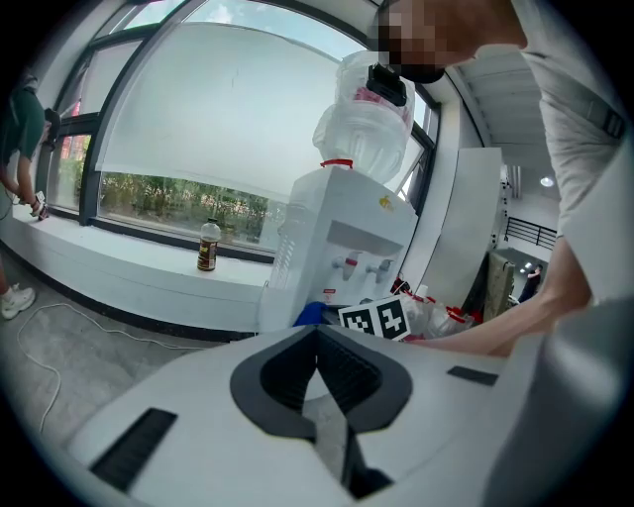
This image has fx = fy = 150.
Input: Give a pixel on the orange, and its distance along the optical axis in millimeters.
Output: No orange in view, so I can't say.
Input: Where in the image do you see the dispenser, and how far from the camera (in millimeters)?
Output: column 342, row 238, 310 mm
